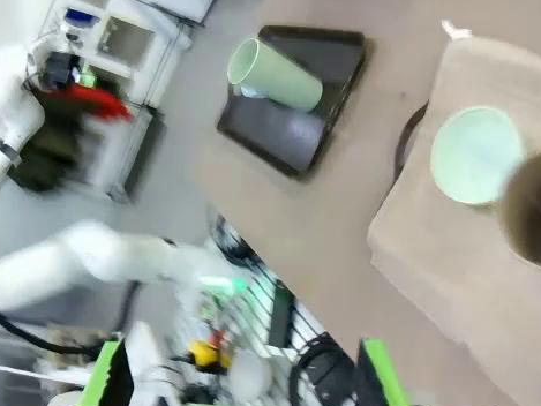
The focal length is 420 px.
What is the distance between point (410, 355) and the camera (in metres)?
0.473

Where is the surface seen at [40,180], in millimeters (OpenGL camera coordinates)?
(-2232, 247, -3661)

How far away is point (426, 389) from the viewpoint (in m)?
0.441

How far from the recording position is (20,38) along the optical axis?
10.787 ft

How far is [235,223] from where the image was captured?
33.79 inches

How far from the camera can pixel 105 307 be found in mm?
3892

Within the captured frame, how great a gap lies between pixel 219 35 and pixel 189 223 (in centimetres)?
169.7

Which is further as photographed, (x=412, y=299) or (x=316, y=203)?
(x=316, y=203)

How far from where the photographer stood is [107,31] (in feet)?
12.111

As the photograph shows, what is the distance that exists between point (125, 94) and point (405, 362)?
414.1cm

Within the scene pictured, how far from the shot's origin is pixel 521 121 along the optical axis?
420 millimetres

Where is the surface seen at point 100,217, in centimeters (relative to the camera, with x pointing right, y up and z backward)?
(-183.1, -14.2, -427.2)

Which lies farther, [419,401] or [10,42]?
[10,42]

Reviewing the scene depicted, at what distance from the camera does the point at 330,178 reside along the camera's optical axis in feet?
2.198

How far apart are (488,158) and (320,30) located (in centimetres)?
45.3

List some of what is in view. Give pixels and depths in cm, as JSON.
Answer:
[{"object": "mat", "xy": [463, 267], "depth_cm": 44.5}]

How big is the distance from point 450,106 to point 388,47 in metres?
0.190

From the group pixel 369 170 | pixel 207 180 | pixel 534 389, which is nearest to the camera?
pixel 534 389
